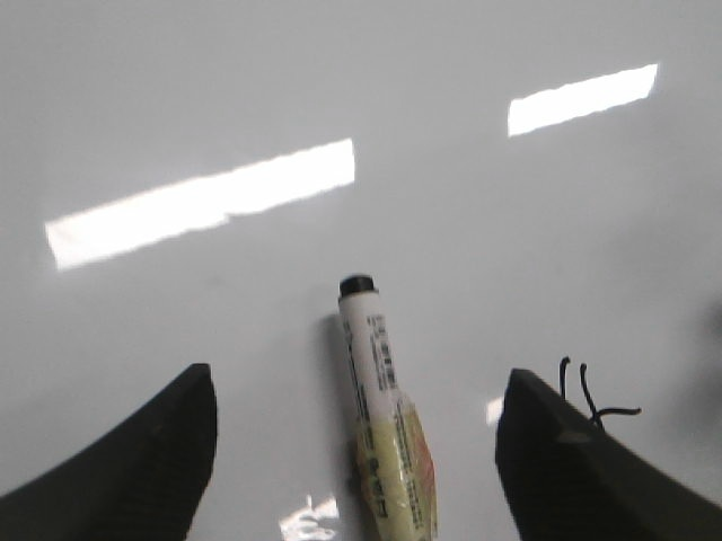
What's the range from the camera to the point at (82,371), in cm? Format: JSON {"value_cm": 17.8}
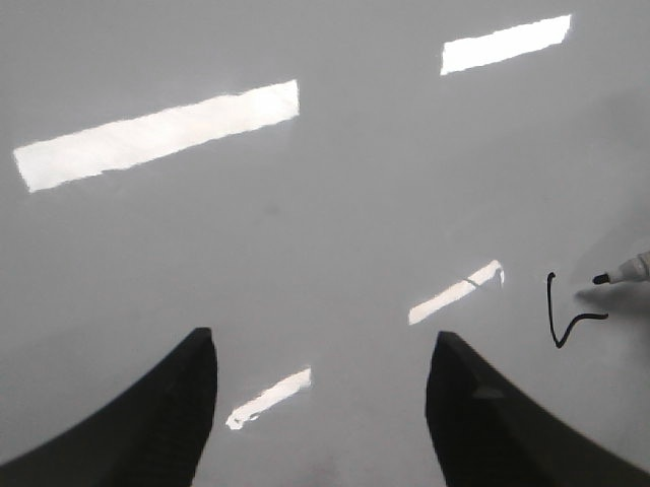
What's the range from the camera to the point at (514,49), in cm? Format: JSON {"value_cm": 30.2}
